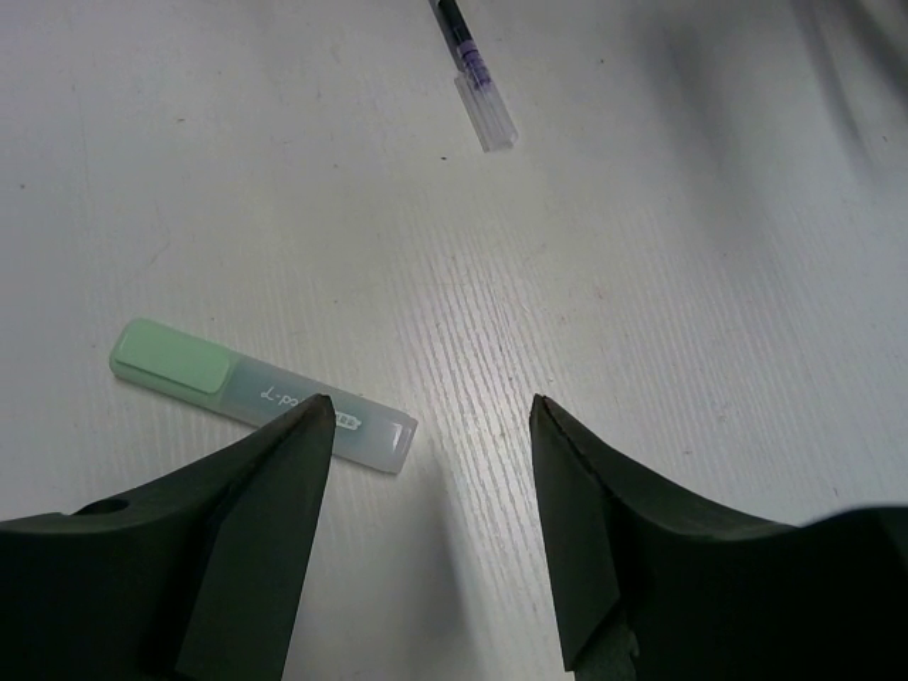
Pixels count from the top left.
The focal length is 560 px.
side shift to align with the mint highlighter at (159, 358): 10.2 cm to the left.
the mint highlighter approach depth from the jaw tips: 4.3 cm.
